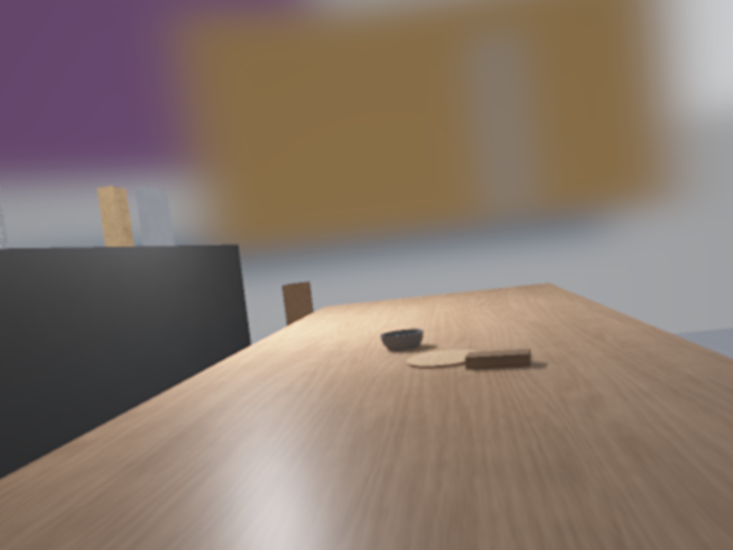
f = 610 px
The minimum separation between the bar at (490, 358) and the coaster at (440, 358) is 0.2 in.
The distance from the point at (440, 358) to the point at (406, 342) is 4.2 in.
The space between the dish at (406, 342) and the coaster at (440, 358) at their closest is 2.3 in.
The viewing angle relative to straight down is 88°.
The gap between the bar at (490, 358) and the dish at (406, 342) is 5.9 in.
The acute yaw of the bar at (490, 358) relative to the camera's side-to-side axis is 19°.
